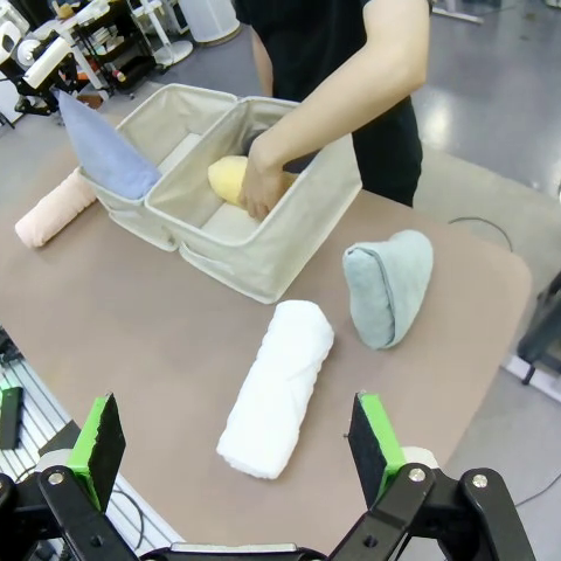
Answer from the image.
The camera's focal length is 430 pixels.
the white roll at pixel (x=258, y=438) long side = 22 centimetres
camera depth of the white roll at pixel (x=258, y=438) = 46 centimetres
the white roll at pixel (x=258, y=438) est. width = 8 centimetres
